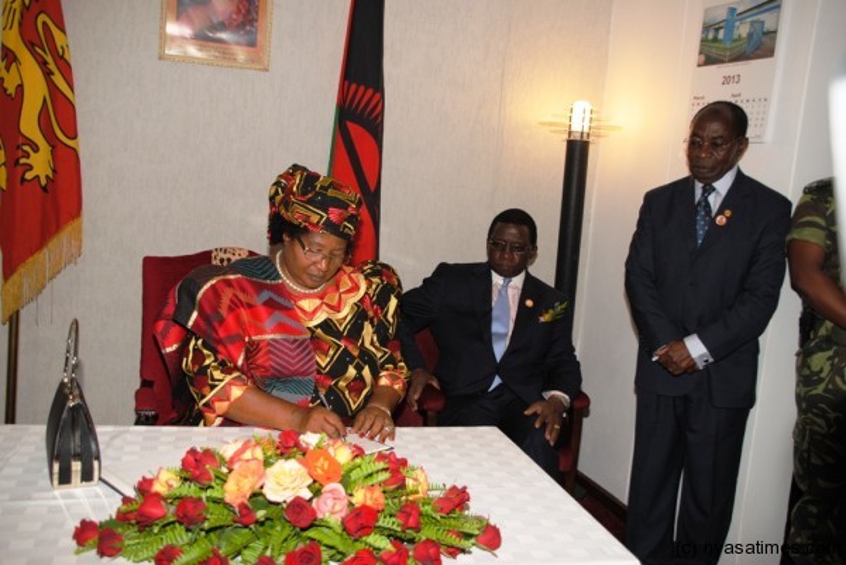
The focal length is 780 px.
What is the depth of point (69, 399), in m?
1.55
